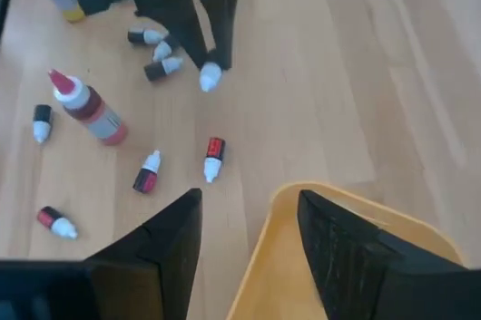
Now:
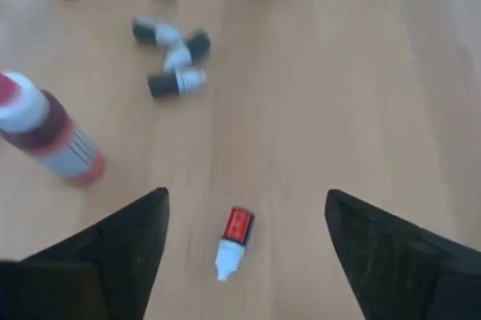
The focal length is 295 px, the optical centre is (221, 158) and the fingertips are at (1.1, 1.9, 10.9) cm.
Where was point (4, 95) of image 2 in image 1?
[68, 88]
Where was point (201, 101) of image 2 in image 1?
[183, 79]
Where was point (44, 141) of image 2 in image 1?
[90, 114]
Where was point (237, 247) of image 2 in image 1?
[216, 160]
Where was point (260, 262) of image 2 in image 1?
[233, 174]
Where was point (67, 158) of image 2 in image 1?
[105, 125]
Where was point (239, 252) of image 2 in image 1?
[218, 164]
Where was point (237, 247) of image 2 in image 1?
[216, 161]
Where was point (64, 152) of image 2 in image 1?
[103, 121]
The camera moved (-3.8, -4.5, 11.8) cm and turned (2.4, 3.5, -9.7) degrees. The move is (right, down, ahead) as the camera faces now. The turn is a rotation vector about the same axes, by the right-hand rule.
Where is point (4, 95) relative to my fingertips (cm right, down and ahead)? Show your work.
Match in image 1: (68, 88)
Lens distortion: small
Corrected for the turn = (68, 88) rotated by (-2.4, -3.5, 9.7) degrees = (60, 72)
Parallax in x = 60 - 4 = 56 px
Pixels from centre = 60 - 221 = -161 px
Depth = (focal length * move right - pixels from centre * move ahead) / parallax = (295 * (-3.8) - (-161) * 11.8) / 56 = (-1121 - (-1899.8)) / 56 = 778.8 / 56 = 13.9 cm
Right of the camera = (x - centre x) * depth / focal length = (4 - 221) * 13.9 / 295 = -10.2 cm
Down from the camera = (y - centre y) * depth / focal length = (95 - 158) * 13.9 / 295 = -3.0 cm
From the fingertips = (right, down, depth) - fingertips = (-10.2, -3.0, 13.9) - (1.1, 1.9, 10.9) = (-11.3, -4.9, 3.0) cm
Between the fingers? no
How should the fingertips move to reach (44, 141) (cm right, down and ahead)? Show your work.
Match in image 1: (90, 114)
Lens distortion: small
Corrected for the turn = (90, 114) rotated by (-2.4, -3.5, 9.7) degrees = (77, 102)
Parallax in y = 102 - 141 = -39 px
Pixels from centre = 102 - 158 = -56 px
Depth = (focal length * move down - pixels from centre * move ahead) / parallax = (295 * (-4.5) - (-56) * 11.8) / (-39) = (-1327.5 - (-660.8)) / (-39) = -666.7 / (-39) = 17.1 cm
Right of the camera ~ -10.4 cm
Down from the camera ~ -1.0 cm
From the fingertips = (right, down, depth) - fingertips = (-10.4, -1.0, 17.1) - (1.1, 1.9, 10.9) = (-11.5, -2.9, 6.2) cm
Between the fingers? no
